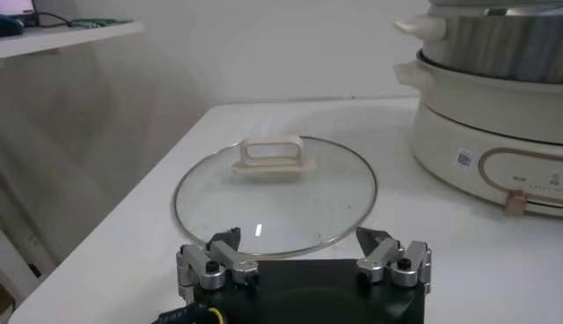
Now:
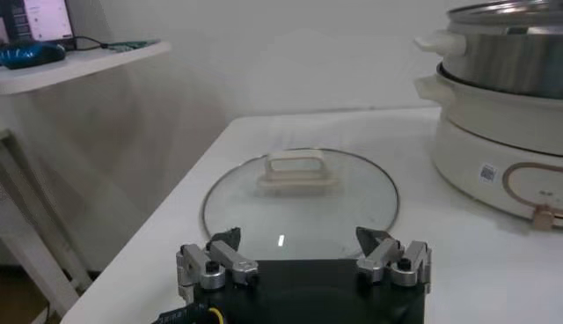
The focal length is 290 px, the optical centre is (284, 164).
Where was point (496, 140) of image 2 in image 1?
[473, 126]
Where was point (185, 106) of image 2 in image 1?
[160, 91]
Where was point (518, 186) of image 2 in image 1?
[493, 171]
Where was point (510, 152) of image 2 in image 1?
[486, 138]
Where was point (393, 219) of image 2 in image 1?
[370, 207]
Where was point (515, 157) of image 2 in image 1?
[491, 142]
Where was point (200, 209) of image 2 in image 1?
[172, 197]
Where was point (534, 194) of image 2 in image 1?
[508, 179]
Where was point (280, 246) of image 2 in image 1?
[257, 235]
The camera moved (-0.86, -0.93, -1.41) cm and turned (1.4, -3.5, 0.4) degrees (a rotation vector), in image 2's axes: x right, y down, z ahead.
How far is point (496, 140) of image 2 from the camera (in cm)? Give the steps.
Match in image 1: (473, 126)
Lens distortion: small
With the camera's turn undone = (473, 126) rotated by (-1.4, 3.5, -0.4) degrees = (498, 130)
Disparity in y = 130 - 140 = -10 px
Pixels from centre = 130 - 164 = -34 px
Depth = (focal length × move down - pixels from centre × move ahead) / disparity = (290 × (-0.93) - (-34) × (-1.41)) / (-10) = (-269.7 - 47.94) / (-10) = -317.64 / (-10) = 31.8 cm
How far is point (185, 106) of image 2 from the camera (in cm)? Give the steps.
Match in image 1: (160, 91)
Lens distortion: small
With the camera's turn undone = (160, 91) rotated by (-1.4, 3.5, -0.4) degrees = (181, 101)
Disparity in y = 101 - 106 = -5 px, too small to triangulate
Depth by eye ≈ 80.2 cm
